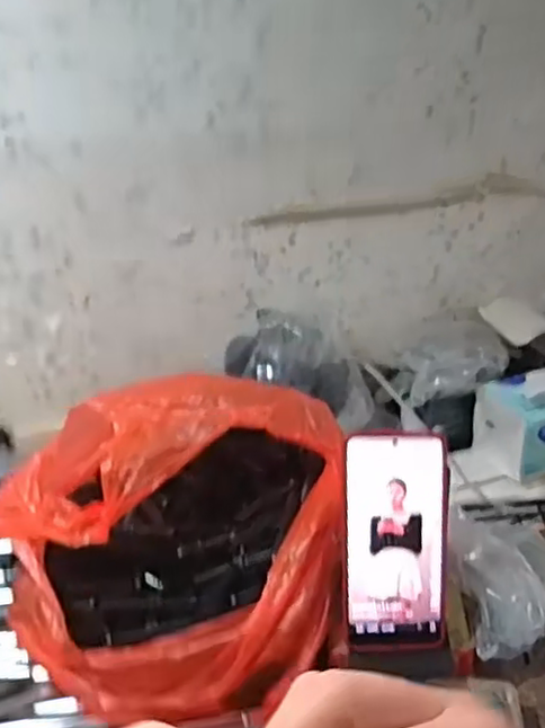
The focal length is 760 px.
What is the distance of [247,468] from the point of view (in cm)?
68.8

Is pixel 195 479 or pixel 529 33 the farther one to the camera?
pixel 529 33

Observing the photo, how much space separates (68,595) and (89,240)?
1.176 ft

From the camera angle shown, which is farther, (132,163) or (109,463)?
(132,163)

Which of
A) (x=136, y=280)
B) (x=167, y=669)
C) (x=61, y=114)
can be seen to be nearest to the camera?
(x=167, y=669)

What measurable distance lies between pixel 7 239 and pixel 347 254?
0.339 m

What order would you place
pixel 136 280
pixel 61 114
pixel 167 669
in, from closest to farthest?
pixel 167 669, pixel 61 114, pixel 136 280

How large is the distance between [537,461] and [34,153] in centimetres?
55.1

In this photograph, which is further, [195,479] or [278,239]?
[278,239]

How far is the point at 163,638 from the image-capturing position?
21.53 inches

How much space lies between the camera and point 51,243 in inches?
31.64

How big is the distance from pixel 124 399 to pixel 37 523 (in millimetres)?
123

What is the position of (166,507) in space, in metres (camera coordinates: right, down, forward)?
(-0.090, 0.126, 0.665)

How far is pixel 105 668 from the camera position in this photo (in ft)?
1.802

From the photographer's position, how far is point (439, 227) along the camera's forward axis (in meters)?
0.905

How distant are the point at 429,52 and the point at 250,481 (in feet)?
1.544

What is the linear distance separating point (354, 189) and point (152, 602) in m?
0.493

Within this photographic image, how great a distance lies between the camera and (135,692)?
1.786 ft

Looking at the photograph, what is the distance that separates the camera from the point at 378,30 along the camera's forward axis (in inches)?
31.96

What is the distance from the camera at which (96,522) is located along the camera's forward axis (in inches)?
22.30

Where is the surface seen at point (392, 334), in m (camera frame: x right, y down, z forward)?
(0.147, -0.031, 0.945)

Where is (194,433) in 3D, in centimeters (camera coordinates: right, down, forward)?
(-5.9, 5.8, 61.5)

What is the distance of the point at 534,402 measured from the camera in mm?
758
